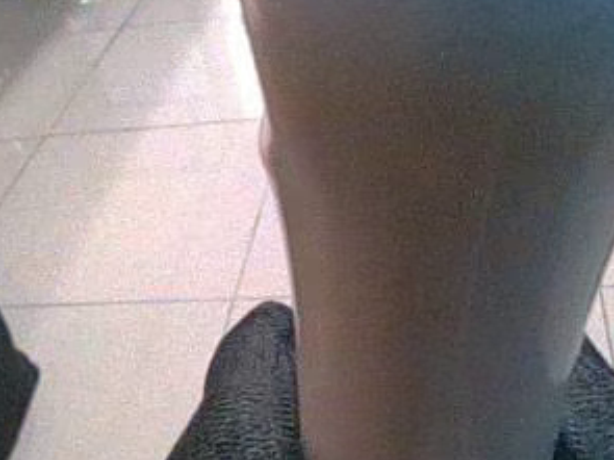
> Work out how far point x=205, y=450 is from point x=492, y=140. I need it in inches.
1.3 inches
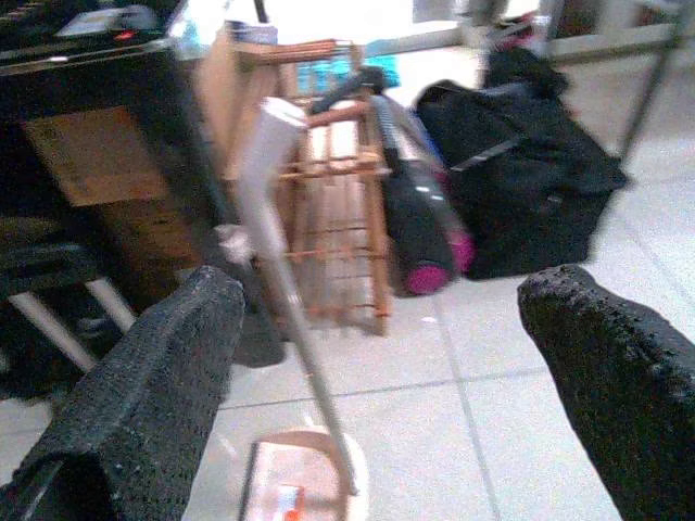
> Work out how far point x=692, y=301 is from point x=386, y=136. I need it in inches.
31.6 inches
